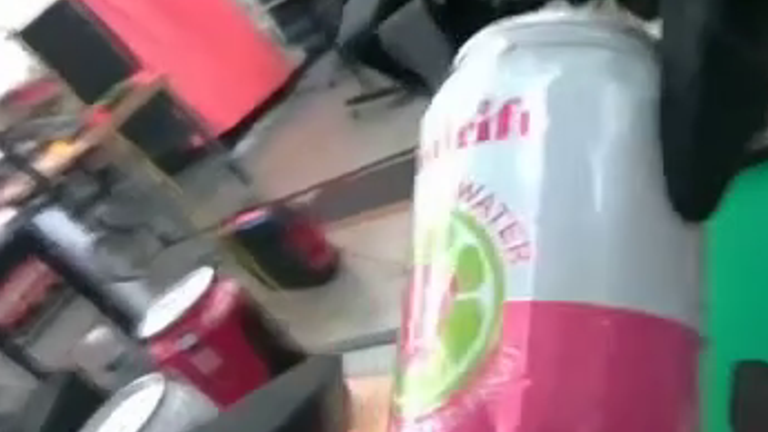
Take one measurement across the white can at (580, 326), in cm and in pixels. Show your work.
True size ~ 5.5 cm
Edges: (405, 325), (695, 327)
Size in pixels = sqrt((695 - 405)**2 + (327 - 325)**2) = 290 px
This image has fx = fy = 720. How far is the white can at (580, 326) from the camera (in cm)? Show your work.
Distance from the camera = focal length * true size / size in pixels = 720 * 5.5 / 290 = 13.7 cm
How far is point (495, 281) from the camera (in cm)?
13.4
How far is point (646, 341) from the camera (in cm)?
13.0
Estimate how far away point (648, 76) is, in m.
0.147
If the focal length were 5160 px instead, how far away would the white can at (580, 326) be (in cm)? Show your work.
Distance from the camera = focal length * true size / size in pixels = 5160 * 5.5 / 290 = 97.9 cm
